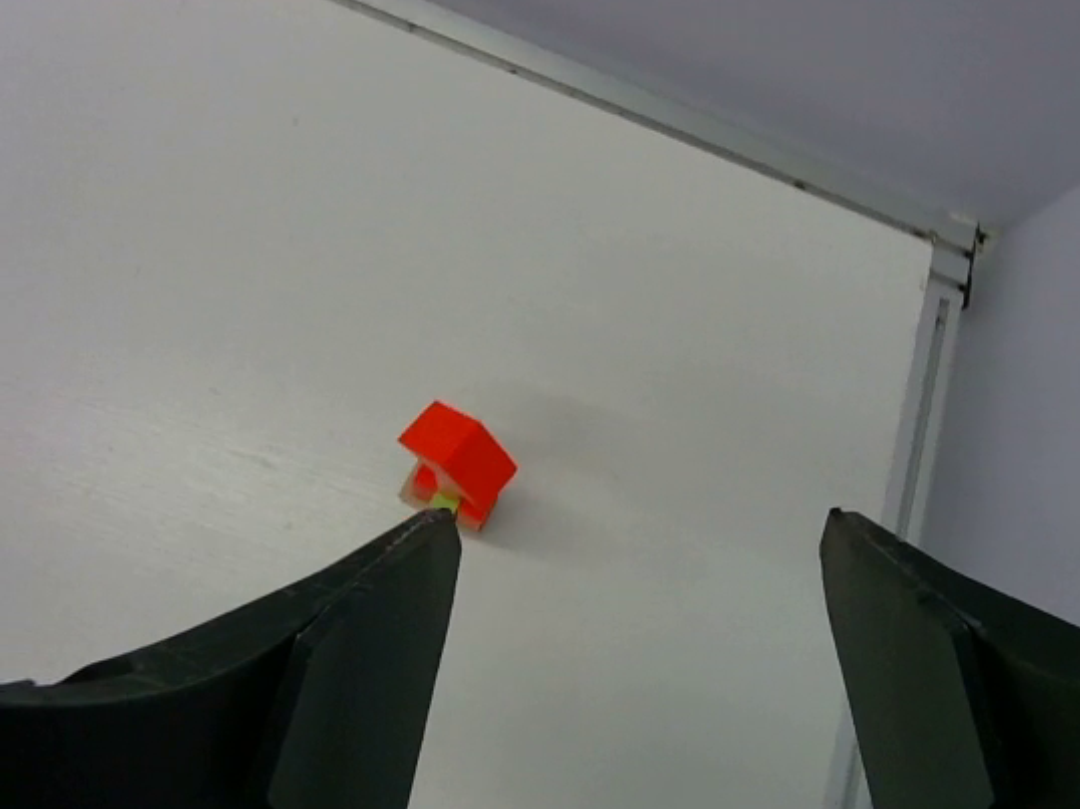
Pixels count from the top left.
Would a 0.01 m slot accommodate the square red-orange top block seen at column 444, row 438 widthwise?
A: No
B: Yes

A

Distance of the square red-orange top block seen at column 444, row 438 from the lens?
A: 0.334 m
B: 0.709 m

A

